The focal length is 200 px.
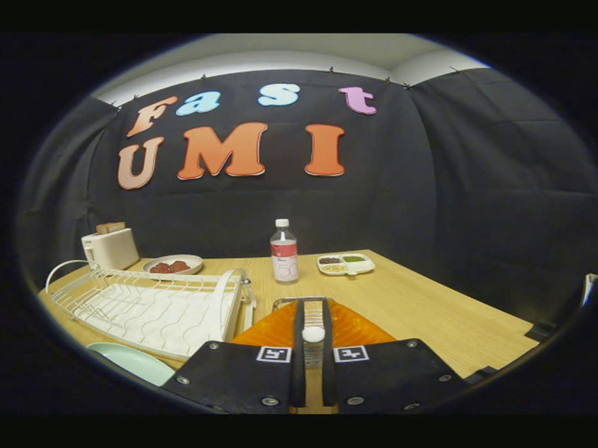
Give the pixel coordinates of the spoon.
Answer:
(313, 335)

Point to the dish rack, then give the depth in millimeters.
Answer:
(152,305), 298 millimeters

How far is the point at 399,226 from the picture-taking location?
74.5 cm

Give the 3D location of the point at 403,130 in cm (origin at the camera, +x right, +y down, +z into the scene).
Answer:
(44.3, -47.1, 71.0)

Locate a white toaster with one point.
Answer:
(110, 247)

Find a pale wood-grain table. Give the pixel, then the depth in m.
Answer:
[432, 311], 0.262 m

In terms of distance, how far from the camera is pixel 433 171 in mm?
733

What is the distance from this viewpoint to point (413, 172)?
728mm

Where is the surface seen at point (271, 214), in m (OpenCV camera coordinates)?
(-0.097, -0.037, 0.706)

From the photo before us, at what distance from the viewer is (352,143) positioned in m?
0.705

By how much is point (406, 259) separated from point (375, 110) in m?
0.748

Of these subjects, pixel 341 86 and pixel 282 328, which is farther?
pixel 341 86

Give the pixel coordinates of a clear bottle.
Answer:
(284, 252)

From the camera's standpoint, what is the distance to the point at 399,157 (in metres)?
0.720

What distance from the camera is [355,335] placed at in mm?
85

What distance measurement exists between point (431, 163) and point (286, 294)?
33.25 inches

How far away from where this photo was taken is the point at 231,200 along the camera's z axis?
69.0 cm

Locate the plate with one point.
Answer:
(133,362)

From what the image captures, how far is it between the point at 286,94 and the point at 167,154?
1.798 feet

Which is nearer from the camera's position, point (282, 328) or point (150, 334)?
point (282, 328)

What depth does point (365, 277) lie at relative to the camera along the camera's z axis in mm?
472

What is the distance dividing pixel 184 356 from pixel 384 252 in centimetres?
76.4

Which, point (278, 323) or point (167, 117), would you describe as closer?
point (278, 323)
